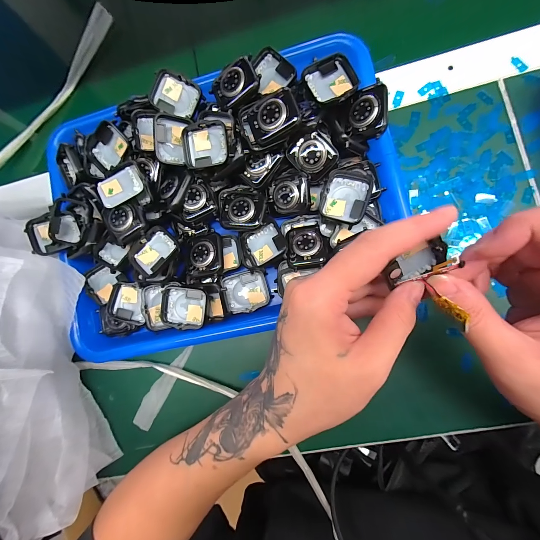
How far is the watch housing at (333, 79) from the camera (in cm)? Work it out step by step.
Endpoints: (310, 93), (352, 68)
Physical size ≈ 4.3 cm
Size in the image = √((352 - 310)² + (93 - 68)²) = 49 px
Focal length ≈ 260 px
Depth = focal length · physical size / size in the image = 260 · 4.3 / 49 = 22.8 cm
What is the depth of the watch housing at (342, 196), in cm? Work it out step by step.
Endpoints: (352, 170), (339, 222)
Physical size ≈ 4.6 cm
Size in the image = √((352 - 339)² + (222 - 170)²) = 54 px
Depth = focal length · physical size / size in the image = 260 · 4.6 / 54 = 22.1 cm
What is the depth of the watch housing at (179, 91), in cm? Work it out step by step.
Endpoints: (153, 87), (199, 104)
Physical size ≈ 4.6 cm
Size in the image = √((199 - 153)² + (104 - 87)²) = 49 px
Depth = focal length · physical size / size in the image = 260 · 4.6 / 49 = 24.4 cm
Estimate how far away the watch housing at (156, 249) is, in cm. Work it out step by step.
Endpoints: (134, 268), (171, 236)
Physical size ≈ 4.5 cm
Size in the image = √((171 - 134)² + (268 - 236)²) = 49 px
Depth = focal length · physical size / size in the image = 260 · 4.5 / 49 = 23.9 cm
